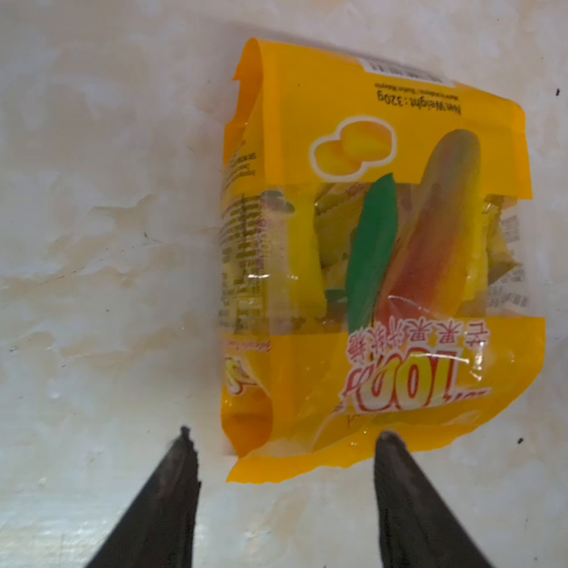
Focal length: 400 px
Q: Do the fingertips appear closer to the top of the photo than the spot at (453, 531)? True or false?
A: True
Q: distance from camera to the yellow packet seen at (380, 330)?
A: Approx. 15.1 centimetres
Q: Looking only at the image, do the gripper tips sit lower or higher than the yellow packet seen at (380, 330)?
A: Lower
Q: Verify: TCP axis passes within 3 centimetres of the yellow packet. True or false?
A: False
